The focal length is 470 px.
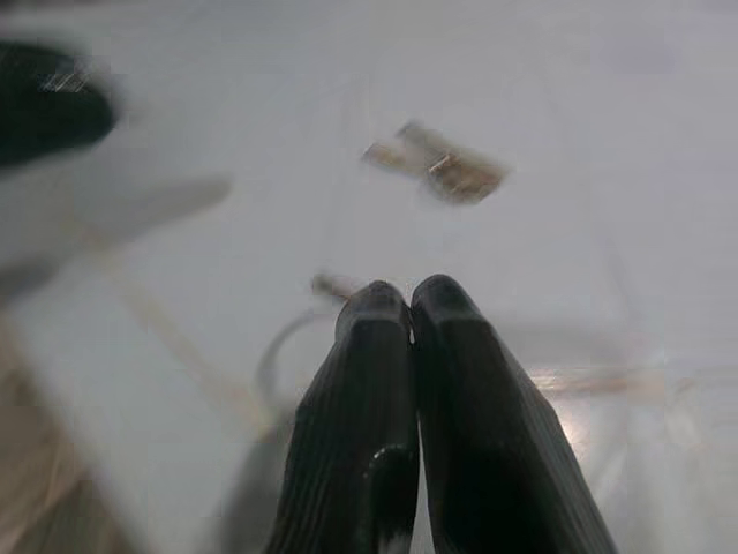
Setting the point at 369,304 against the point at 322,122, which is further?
the point at 322,122

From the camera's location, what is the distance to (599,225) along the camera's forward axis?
18.4 centimetres

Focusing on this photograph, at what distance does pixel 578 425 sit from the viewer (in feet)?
0.414

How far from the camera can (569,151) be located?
8.61 inches

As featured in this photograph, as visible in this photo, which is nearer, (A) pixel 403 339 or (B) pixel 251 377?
(A) pixel 403 339

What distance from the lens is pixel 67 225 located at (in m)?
0.162

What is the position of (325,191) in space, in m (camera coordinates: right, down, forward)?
(-0.017, -0.032, 0.186)

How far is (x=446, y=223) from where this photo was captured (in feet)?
0.584

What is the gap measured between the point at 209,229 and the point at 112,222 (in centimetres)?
3.4

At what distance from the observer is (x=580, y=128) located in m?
0.236

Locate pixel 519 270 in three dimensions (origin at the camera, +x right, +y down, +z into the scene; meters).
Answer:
(0.053, 0.000, 0.164)

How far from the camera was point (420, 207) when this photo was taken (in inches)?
7.22

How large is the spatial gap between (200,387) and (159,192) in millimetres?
87

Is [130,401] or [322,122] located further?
[322,122]

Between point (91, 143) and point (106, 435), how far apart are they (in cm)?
7.7

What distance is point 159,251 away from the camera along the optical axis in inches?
6.23

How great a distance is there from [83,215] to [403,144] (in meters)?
0.131

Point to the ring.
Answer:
(464, 178)
